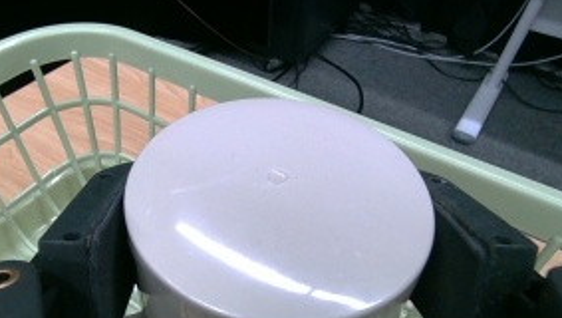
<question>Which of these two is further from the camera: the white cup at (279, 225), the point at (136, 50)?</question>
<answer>The point at (136, 50) sits farther back.</answer>
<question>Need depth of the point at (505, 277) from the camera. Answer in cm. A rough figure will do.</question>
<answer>7 centimetres.</answer>
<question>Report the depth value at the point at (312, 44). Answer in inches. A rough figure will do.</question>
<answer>Maybe 68 inches.</answer>
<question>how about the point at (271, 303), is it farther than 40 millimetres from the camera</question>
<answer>Yes.</answer>
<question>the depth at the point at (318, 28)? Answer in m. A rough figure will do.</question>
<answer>I'd say 1.71 metres.</answer>
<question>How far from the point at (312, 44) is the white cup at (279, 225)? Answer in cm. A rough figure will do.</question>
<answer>That's roughly 172 centimetres.</answer>
